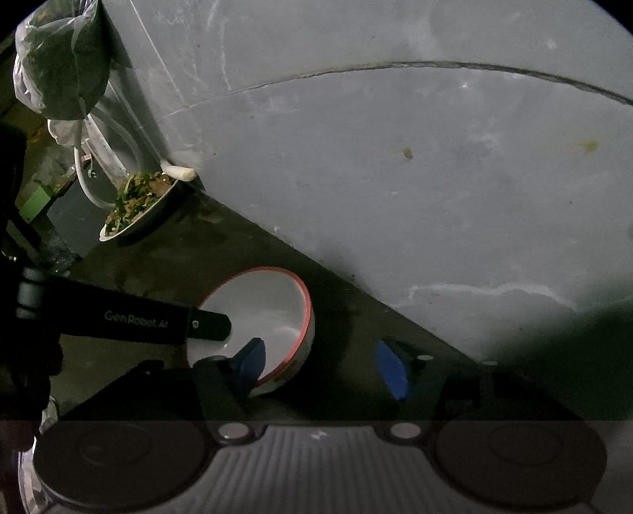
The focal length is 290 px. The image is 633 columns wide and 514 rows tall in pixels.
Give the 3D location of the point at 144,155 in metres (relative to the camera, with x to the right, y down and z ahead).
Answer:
(-0.466, -0.317, 0.627)

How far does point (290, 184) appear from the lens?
0.596 feet

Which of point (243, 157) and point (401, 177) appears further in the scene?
point (243, 157)

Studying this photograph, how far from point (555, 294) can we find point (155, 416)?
0.123 meters

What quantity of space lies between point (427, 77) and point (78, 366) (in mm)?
424

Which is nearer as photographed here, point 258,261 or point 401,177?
point 401,177

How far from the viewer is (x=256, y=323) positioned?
0.194 meters

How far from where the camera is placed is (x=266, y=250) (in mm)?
275

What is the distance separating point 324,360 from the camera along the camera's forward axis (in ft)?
0.587

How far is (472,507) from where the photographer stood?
0.031 m

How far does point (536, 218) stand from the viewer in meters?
0.067

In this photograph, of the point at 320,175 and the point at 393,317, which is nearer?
the point at 320,175

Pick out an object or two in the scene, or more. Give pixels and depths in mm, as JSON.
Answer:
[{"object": "dark worktop", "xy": [158, 277], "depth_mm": 315}, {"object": "grey wall", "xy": [396, 178], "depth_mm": 106}]

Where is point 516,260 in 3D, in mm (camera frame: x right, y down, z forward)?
(66, -5, 84)

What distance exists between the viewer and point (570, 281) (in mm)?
67

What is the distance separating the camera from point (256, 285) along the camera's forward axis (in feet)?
0.622

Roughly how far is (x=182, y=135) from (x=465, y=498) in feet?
1.292

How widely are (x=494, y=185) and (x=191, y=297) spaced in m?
0.266
